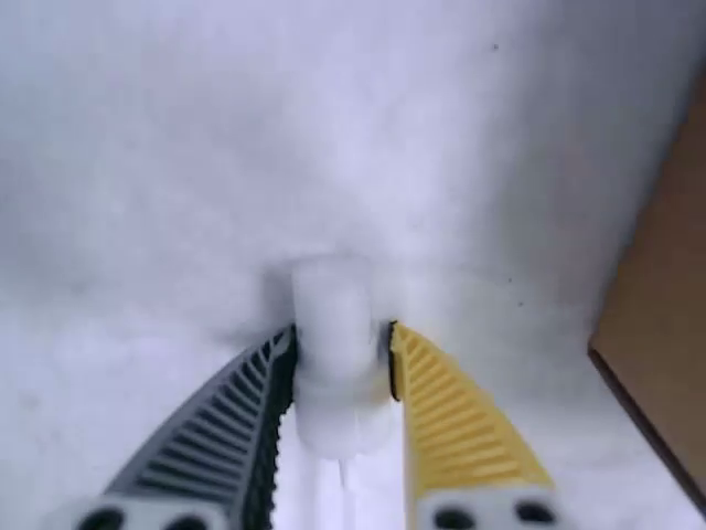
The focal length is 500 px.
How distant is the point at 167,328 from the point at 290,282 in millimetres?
33

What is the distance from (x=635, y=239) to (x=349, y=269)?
0.067 m

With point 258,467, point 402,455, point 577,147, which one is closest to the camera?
point 258,467

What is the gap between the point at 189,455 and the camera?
3.32 inches

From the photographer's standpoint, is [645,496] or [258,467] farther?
[645,496]

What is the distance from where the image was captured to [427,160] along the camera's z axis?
0.108 m

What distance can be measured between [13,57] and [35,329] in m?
0.061

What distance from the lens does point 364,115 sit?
0.104 meters

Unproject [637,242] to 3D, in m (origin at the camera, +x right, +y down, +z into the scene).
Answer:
(0.066, -0.006, 0.116)

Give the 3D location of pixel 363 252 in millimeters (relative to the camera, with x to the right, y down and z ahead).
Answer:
(2, -4, 116)

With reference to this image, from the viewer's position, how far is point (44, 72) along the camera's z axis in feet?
0.322

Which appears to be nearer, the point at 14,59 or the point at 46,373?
the point at 14,59

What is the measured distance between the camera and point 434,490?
81 millimetres

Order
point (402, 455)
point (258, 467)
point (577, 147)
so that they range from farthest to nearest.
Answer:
point (402, 455)
point (577, 147)
point (258, 467)

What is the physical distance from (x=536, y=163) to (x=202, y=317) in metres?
0.085

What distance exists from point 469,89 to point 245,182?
0.051m

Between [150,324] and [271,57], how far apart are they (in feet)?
0.223

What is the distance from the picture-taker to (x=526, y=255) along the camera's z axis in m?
0.118

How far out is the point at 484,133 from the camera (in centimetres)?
10.7

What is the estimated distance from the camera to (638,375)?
0.109 metres

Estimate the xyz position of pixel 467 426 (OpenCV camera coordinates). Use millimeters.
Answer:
(21, 29, 92)

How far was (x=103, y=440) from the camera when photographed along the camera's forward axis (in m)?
0.134
